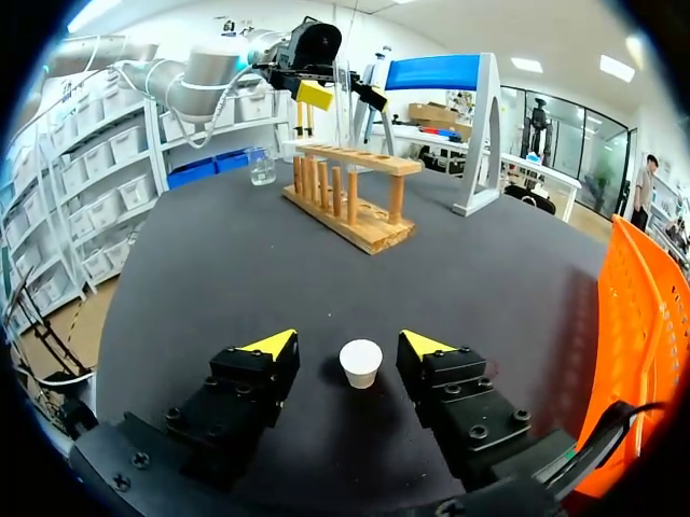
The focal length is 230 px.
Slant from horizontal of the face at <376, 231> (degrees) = 2
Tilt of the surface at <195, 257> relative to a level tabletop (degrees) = 0
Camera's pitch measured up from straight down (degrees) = 55
